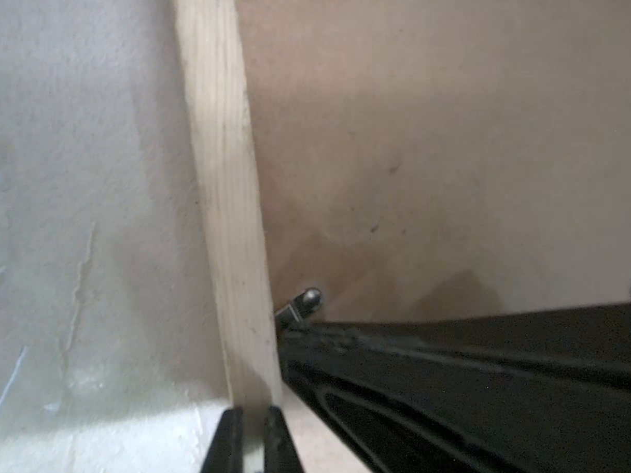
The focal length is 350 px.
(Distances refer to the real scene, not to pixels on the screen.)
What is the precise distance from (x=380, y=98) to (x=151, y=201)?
0.072 metres

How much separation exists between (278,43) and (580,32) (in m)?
0.100

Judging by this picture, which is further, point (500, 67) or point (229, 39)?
point (500, 67)

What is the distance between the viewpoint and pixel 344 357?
0.083 m

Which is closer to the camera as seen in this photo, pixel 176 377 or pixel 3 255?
pixel 3 255

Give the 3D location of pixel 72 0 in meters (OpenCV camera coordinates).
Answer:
(-0.061, -0.056, 0.077)

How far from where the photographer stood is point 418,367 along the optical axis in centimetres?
7.6

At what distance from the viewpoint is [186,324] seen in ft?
0.336

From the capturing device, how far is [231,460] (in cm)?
7.3

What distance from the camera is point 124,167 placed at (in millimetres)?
88

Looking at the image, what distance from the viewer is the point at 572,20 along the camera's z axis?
0.409 feet

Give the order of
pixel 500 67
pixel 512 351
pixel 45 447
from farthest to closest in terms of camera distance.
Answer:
pixel 500 67, pixel 45 447, pixel 512 351

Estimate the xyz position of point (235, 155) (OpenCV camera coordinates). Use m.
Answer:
(-0.019, -0.018, 0.080)

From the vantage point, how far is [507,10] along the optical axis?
0.378ft

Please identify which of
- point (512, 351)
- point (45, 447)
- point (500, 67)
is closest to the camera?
point (512, 351)

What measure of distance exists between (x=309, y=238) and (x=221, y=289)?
1.23 inches

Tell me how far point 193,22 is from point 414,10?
0.211ft

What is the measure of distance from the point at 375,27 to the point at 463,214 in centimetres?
6.1

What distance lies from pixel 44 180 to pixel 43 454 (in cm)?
7.9

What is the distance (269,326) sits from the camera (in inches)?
3.57

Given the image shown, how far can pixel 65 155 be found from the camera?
0.271 ft

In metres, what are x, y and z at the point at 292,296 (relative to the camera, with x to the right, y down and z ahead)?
(-0.008, 0.017, 0.104)

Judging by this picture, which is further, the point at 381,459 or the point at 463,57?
the point at 463,57
